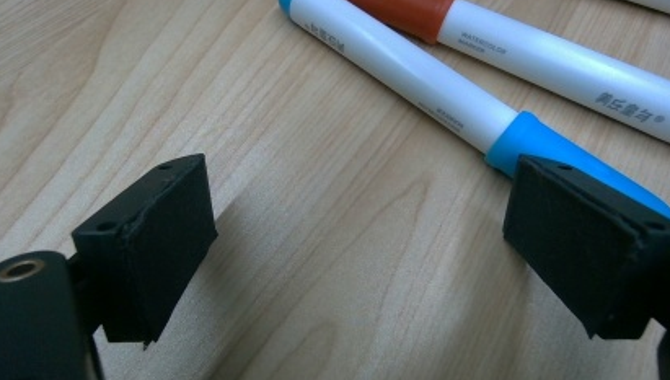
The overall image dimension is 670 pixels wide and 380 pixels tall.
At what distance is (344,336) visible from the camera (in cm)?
9.0

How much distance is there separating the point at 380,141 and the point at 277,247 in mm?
45

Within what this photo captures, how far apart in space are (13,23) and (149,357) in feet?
0.431

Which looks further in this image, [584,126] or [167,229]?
[584,126]

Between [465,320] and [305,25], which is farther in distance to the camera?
[305,25]

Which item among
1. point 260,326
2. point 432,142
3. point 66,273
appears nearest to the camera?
point 66,273

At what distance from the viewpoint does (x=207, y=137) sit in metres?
0.111

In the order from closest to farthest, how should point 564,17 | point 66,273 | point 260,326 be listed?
point 66,273, point 260,326, point 564,17

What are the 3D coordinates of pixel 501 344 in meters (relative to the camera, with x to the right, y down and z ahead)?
(0.042, 0.039, 0.089)

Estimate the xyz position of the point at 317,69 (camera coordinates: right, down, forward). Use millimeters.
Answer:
(-6, -42, 122)

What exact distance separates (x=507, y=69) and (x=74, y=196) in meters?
0.141

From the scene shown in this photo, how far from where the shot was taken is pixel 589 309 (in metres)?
0.063

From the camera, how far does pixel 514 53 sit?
11.1 centimetres

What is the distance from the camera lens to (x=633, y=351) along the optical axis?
0.088 m

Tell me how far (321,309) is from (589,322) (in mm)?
58

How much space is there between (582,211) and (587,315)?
1.9 centimetres

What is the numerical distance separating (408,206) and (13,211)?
0.375 ft

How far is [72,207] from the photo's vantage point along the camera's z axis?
10.3 centimetres

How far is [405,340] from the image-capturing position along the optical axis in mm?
89

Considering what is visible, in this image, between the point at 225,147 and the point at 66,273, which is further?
the point at 225,147

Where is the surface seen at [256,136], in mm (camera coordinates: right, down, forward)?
(-25, -17, 112)

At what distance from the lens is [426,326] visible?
91 millimetres

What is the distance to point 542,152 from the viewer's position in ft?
0.308
